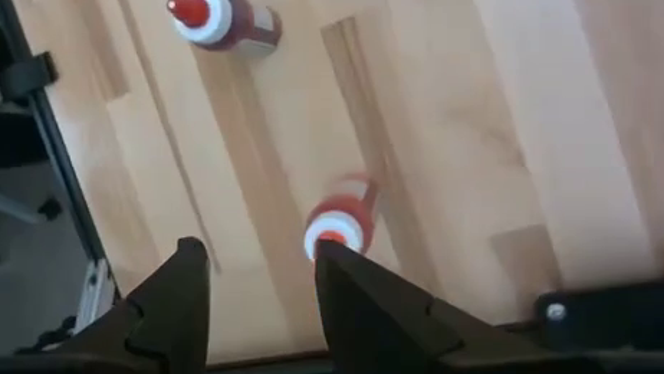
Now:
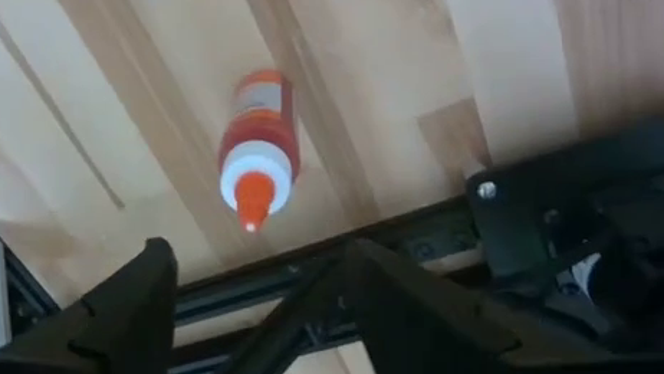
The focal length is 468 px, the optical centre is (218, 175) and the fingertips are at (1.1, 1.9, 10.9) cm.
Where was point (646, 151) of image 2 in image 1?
out of view
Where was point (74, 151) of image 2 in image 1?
[193, 219]
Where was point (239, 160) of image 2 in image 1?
[319, 223]
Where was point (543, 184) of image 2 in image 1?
[618, 315]
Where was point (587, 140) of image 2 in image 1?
[663, 280]
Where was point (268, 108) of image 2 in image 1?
[352, 194]
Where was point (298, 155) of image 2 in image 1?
[372, 232]
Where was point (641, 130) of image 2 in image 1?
out of view
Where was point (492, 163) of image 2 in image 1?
[563, 287]
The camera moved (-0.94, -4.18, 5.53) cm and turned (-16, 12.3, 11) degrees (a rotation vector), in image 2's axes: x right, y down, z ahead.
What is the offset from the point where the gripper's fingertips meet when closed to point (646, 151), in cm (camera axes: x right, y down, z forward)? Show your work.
In image 1: out of view, so can't triangulate
Depth by eye ≈ 22.5 cm
Right of the camera ≈ 20.8 cm
Down from the camera ≈ -1.2 cm
Offset = (right, down, depth) - fingertips = (20.8, -1.2, 22.5) - (1.1, 1.9, 10.9) = (19.7, -3.1, 11.6) cm
Between the fingers? no
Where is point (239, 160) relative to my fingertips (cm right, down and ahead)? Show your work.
In image 1: (319, 223)
Lens distortion: small
Corrected for the turn = (319, 223) rotated by (16, -12.3, -11) degrees = (212, 81)
Disparity in y = 81 - 160 = -79 px
Pixels from centre = 81 - 175 = -94 px
Depth = (focal length * move down - pixels from centre * move ahead) / disparity = (468 * (-4.18) - (-94) * 5.53) / (-79) = (-1956.24 - (-519.82)) / (-79) = -1436.42 / (-79) = 18.2 cm
Right of the camera = (x - centre x) * depth / focal length = (239 - 218) * 18.2 / 468 = 0.8 cm
Down from the camera = (y - centre y) * depth / focal length = (160 - 175) * 18.2 / 468 = -0.6 cm
Offset = (right, down, depth) - fingertips = (0.8, -0.6, 18.2) - (1.1, 1.9, 10.9) = (-0.3, -2.5, 7.3) cm
Between the fingers? no
